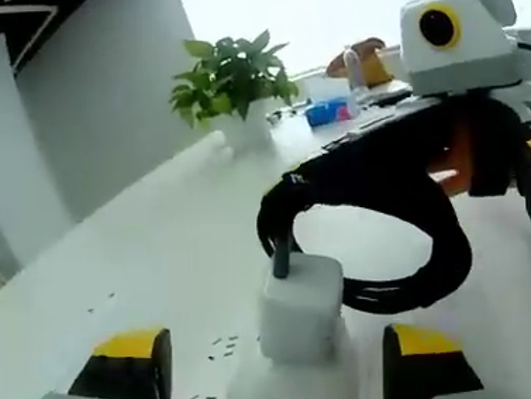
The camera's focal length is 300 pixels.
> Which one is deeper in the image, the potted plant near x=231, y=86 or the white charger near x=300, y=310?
The potted plant.
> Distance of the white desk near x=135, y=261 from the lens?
40.4 cm.
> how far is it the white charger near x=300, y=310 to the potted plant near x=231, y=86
69.4 cm.
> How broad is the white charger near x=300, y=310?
3.6 cm.
